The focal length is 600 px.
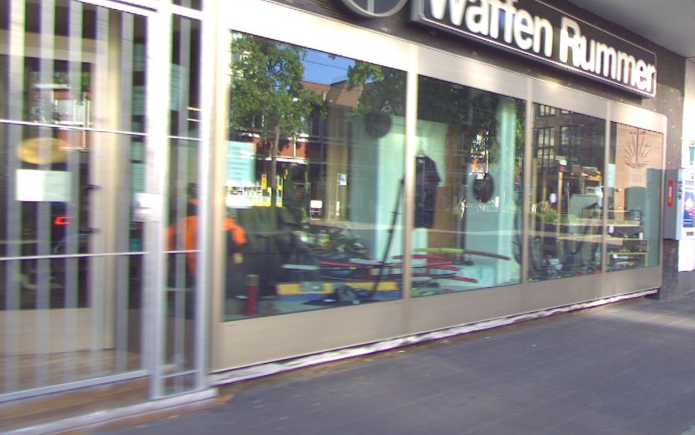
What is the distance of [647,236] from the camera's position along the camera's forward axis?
8.64 meters

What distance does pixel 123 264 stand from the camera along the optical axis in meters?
3.78

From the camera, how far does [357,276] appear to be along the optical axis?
5.49 m

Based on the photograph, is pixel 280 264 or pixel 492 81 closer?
pixel 492 81

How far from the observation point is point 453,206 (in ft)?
22.7

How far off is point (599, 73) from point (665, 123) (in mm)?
2174

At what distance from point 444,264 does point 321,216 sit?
142 cm

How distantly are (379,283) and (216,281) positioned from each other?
1856mm

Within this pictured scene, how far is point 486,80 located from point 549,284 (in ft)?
7.80

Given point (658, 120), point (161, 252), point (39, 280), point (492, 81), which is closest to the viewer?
point (39, 280)

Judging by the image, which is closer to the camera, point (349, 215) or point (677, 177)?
point (349, 215)

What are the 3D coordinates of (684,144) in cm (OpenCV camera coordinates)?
(533, -111, 896)

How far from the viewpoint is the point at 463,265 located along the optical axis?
618cm

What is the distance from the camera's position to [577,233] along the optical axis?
832cm

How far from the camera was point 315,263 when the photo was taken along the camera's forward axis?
578 centimetres

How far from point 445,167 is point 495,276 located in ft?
4.31

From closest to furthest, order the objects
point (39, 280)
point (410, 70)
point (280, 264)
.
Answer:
point (39, 280) → point (410, 70) → point (280, 264)

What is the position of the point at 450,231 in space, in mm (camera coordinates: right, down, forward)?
(1197, 156, 6911)

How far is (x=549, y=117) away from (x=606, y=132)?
1.01m

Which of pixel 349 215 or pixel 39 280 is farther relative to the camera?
pixel 349 215

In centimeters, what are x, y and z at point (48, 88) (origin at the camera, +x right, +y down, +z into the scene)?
(-163, -69, 356)

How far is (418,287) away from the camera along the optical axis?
583cm

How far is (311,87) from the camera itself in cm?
1201
